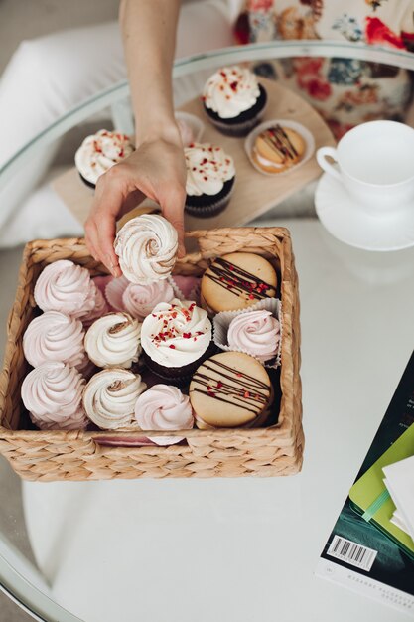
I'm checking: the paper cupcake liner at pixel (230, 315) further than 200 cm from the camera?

no

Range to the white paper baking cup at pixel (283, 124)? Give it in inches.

roughly 48.5 in

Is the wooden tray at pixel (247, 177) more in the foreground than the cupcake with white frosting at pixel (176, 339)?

no

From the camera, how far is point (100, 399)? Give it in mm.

roughly 969 mm

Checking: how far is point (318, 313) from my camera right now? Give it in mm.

roughly 1098 mm

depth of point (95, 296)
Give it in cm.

roughly 104.6 cm

